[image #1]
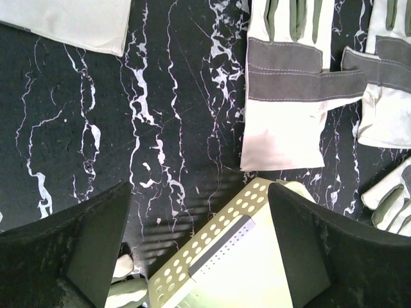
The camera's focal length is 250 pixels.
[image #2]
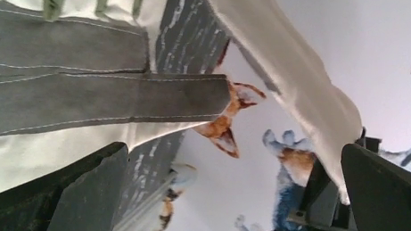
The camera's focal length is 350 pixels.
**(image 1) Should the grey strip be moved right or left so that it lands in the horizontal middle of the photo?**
left

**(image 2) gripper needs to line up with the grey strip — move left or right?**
left

